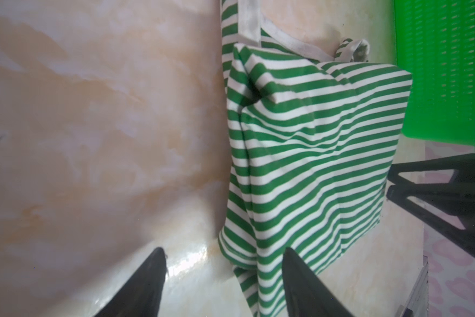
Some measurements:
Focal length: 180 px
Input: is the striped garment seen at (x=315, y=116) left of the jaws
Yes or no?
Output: no
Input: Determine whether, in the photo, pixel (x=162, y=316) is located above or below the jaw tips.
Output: below
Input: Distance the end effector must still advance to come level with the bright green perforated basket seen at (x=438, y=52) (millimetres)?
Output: 241 millimetres
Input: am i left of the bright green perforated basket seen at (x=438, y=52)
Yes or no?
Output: yes
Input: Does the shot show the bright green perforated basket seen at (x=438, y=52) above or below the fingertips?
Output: above
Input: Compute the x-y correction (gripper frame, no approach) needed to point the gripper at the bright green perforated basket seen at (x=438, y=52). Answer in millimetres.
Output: right 324 millimetres / up 91 millimetres
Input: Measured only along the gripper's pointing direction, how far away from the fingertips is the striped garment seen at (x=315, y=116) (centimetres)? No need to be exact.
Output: 6 centimetres
